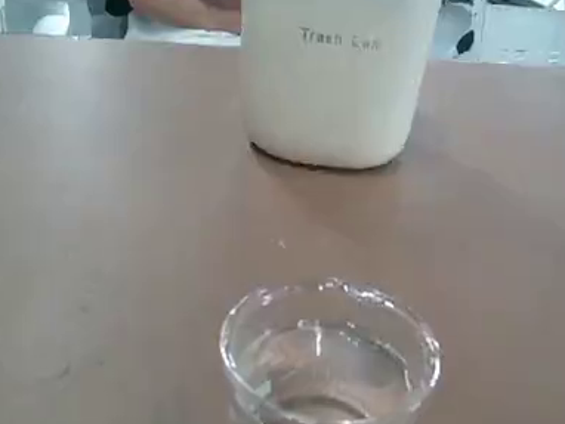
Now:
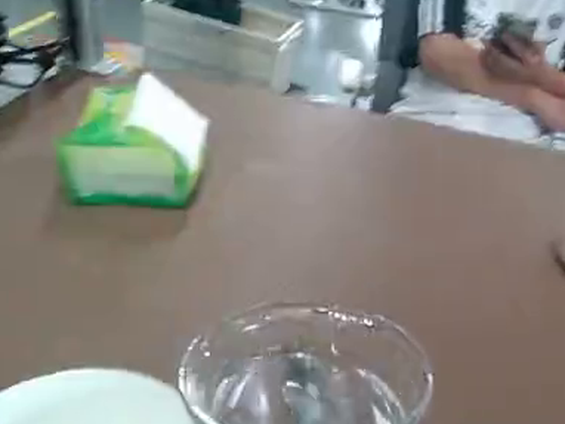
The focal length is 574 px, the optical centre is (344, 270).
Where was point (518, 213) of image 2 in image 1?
[210, 108]
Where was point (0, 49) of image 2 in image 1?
out of view
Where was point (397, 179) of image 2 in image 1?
[43, 94]
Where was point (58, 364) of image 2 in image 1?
out of view
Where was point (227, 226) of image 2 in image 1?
out of view
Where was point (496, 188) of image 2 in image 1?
[184, 88]
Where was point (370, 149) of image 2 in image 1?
[12, 69]
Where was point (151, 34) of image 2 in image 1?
out of view
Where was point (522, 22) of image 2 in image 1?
out of view
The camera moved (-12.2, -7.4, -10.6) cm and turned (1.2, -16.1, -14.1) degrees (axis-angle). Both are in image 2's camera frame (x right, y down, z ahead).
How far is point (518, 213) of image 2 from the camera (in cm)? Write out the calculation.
Same point in image 1: (210, 108)
Lens distortion: small
Without the rotation = (210, 108) rotated by (-1.2, 16.1, 14.1) degrees = (413, 116)
Shift in x = 413 - 518 = -105 px
Pixels from centre = 413 - 344 = 69 px
Depth = (focal length * move right - pixels from centre * move ahead) / shift = (574 * (-12.2) - 69 * (-10.6)) / (-105) = (-7002.8 - (-731.4)) / (-105) = -6271.4 / (-105) = 59.7 cm
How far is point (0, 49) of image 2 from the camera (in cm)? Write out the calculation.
Same point in image 1: out of view, so can't triangulate
Depth ≈ 62.2 cm
